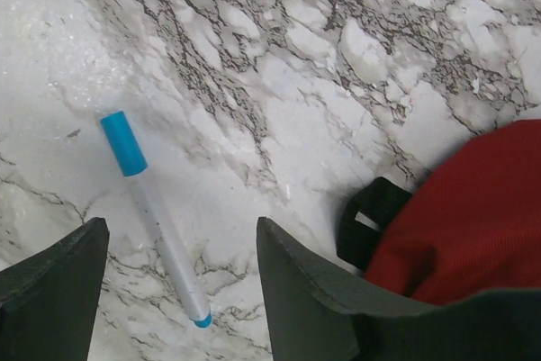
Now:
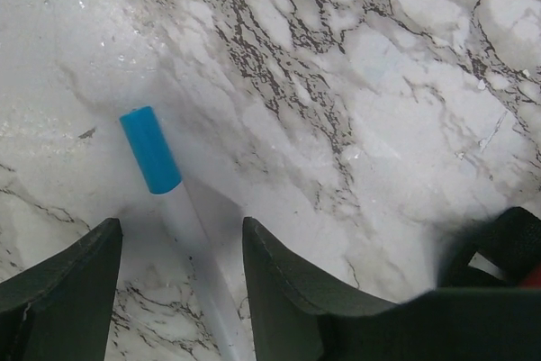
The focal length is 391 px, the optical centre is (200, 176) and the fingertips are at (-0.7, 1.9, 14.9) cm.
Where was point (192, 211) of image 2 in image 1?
[156, 189]
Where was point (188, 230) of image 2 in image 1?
[155, 203]
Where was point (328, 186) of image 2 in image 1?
[253, 167]
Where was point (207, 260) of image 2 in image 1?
[170, 227]
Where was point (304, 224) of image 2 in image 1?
[239, 197]
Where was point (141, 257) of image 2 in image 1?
[117, 230]
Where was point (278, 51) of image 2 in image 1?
[212, 71]
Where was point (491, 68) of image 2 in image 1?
[353, 82]
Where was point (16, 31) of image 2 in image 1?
[18, 57]
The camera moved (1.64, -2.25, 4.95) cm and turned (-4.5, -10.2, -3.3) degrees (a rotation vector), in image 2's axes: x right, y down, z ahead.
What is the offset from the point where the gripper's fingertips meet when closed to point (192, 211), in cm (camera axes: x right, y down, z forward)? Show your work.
Match in image 1: (156, 189)
Lens distortion: small
With the camera's turn undone = (156, 189) rotated by (4.5, 10.2, 3.3) degrees = (226, 158)
Disparity in y = 158 − 211 = -53 px
Pixels from centre = 158 − 176 = -18 px
Depth = (focal length × move down − pixels from centre × move ahead) ÷ disparity = (391 × (-2.25) − (-18) × 4.95) ÷ (-53) = (-879.75 − (-89.1)) ÷ (-53) = -790.65 ÷ (-53) = 14.9 cm
Right of the camera = (x − centre x) × depth ÷ focal length = (192 − 200) × 14.9 ÷ 391 = -0.3 cm
Down from the camera = (y − centre y) × depth ÷ focal length = (211 − 176) × 14.9 ÷ 391 = 1.3 cm
From the fingertips = (right, down, depth) − fingertips = (-0.3, 1.3, 14.9) − (-0.7, 1.9, 14.9) = (0.4, -0.6, 0.0) cm
Is that point where the fingertips would close? yes
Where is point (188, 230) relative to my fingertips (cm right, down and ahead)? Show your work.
Match in image 1: (155, 203)
Lens distortion: small
With the camera's turn undone = (155, 203) rotated by (4.5, 10.2, 3.3) degrees = (224, 172)
Disparity in y = 172 − 230 = -58 px
Pixels from centre = 172 − 176 = -4 px
Depth = (focal length × move down − pixels from centre × move ahead) ÷ disparity = (391 × (-2.25) − (-4) × 4.95) ÷ (-58) = (-879.75 − (-19.8)) ÷ (-58) = -859.95 ÷ (-58) = 14.8 cm
Right of the camera = (x − centre x) × depth ÷ focal length = (188 − 200) × 14.8 ÷ 391 = -0.5 cm
Down from the camera = (y − centre y) × depth ÷ focal length = (230 − 176) × 14.8 ÷ 391 = 2.0 cm
From the fingertips = (right, down, depth) − fingertips = (-0.5, 2.0, 14.8) − (-0.7, 1.9, 14.9) = (0.2, 0.1, -0.1) cm
Is that point where the fingertips would close? yes
